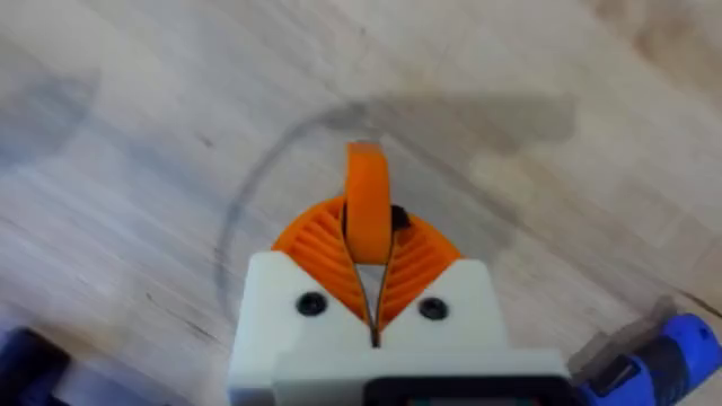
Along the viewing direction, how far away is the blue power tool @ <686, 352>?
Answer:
~285 mm.
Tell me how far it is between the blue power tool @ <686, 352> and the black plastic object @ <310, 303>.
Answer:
~305 mm.
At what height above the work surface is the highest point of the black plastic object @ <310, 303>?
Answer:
~186 mm.
